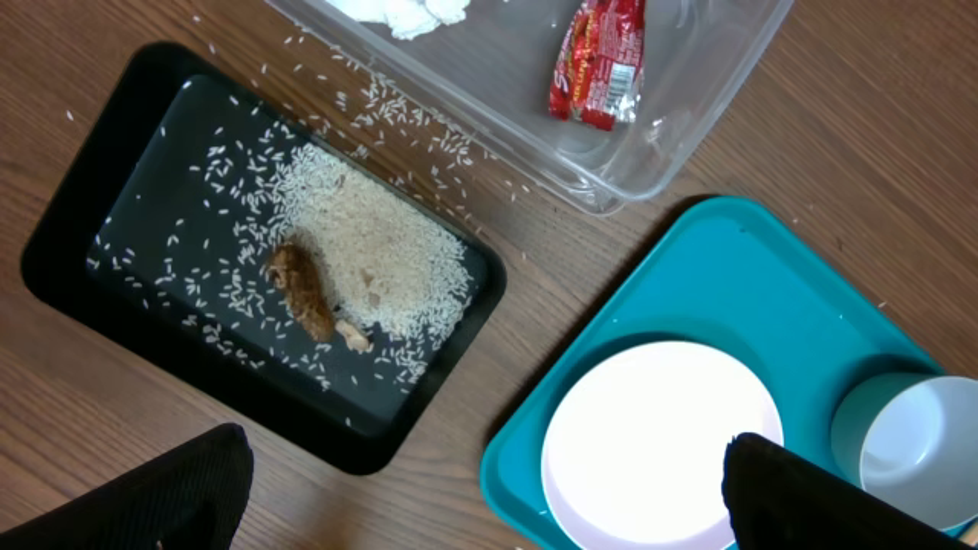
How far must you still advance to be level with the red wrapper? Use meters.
around 0.279 m
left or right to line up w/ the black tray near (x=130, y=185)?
left
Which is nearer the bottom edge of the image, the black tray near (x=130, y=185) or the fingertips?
the fingertips
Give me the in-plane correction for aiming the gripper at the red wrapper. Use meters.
right by 0.070 m and up by 0.056 m
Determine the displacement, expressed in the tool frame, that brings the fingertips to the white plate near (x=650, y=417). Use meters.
right by 0.123 m, down by 0.197 m and forward by 0.229 m
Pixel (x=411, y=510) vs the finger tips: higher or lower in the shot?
lower
